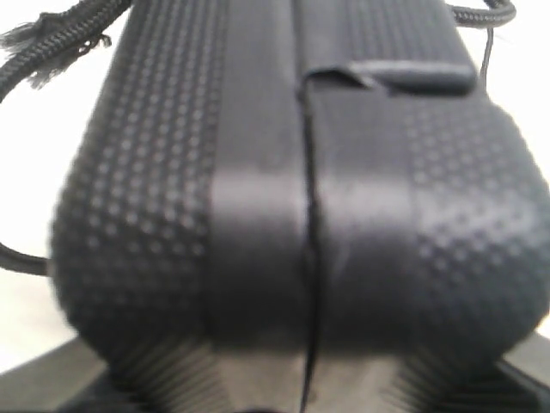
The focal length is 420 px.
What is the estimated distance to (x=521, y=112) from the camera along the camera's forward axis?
0.465 metres

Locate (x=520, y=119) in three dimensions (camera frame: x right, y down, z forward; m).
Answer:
(0.263, -0.076, 0.457)

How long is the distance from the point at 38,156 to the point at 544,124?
487 mm

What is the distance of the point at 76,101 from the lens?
0.344 metres

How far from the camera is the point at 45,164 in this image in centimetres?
30.5

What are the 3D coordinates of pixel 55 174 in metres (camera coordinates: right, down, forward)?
(-0.154, -0.011, 0.302)

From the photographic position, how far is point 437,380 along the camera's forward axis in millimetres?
53

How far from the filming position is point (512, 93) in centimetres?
48.4

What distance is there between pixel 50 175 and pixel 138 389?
0.282m

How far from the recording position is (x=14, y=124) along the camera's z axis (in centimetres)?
31.9

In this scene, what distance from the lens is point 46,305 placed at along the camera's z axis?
249 millimetres

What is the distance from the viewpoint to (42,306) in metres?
0.248

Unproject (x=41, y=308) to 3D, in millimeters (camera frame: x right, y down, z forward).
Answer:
(-135, 68, 248)

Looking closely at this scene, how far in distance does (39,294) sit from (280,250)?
0.838ft

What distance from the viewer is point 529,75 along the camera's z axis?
51.4 cm
